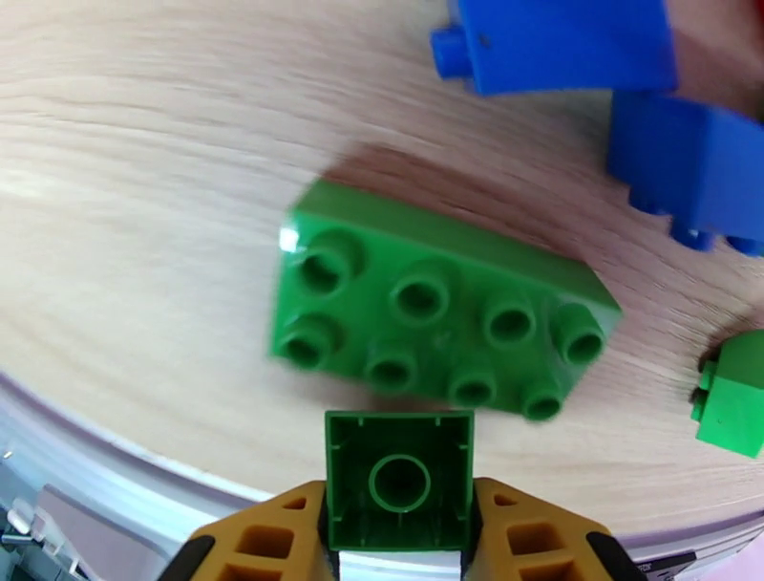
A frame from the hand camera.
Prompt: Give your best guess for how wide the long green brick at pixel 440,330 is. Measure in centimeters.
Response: 3.4 cm

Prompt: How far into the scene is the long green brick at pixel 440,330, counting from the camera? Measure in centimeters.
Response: 6.9 cm

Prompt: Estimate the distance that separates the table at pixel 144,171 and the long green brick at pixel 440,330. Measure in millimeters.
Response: 73 mm

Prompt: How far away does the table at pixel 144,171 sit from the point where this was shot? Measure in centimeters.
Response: 7.4 cm

